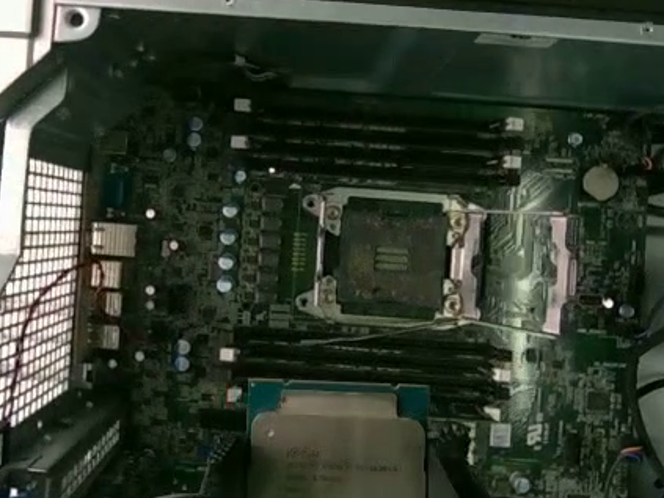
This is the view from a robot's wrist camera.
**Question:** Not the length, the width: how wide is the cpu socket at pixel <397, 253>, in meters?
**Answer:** The cpu socket at pixel <397, 253>: about 0.086m.

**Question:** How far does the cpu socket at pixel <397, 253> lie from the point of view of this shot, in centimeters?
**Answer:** The camera is 34.9cm from the cpu socket at pixel <397, 253>.

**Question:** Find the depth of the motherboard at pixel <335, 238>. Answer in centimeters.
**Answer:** Estimated at 35.0cm.

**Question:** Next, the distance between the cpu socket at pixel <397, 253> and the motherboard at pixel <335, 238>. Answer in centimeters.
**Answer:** Looks like 3.6cm.

